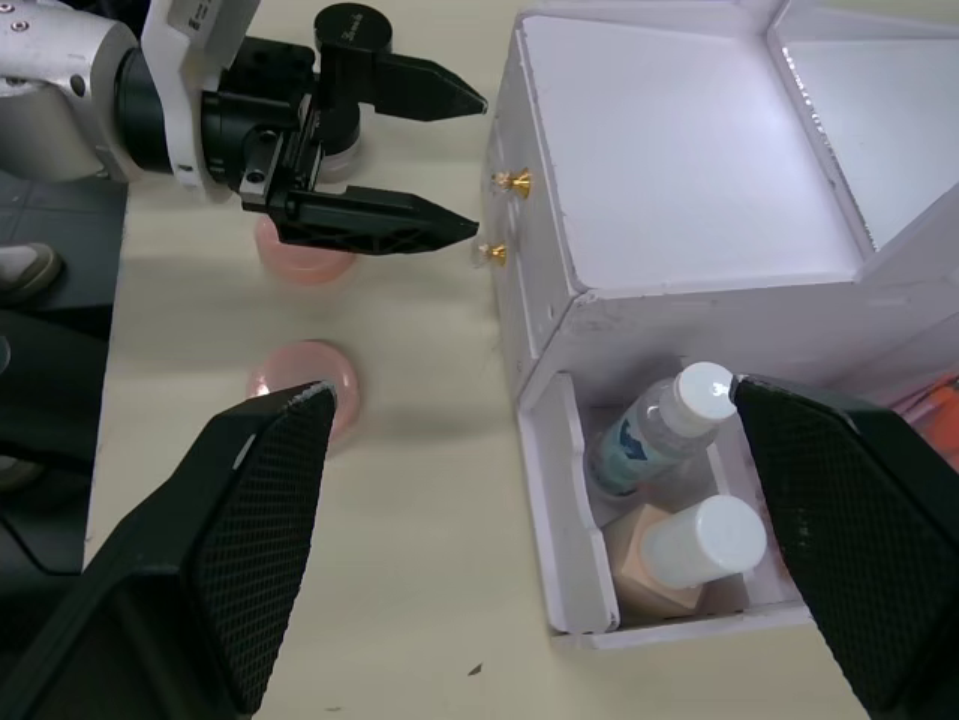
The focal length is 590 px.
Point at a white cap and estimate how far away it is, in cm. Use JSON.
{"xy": [714, 540], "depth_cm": 18.0}
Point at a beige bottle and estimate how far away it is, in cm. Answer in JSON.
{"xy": [664, 555], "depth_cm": 20.0}
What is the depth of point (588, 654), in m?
0.268
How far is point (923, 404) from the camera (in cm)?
24.4
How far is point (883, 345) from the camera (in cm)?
27.5
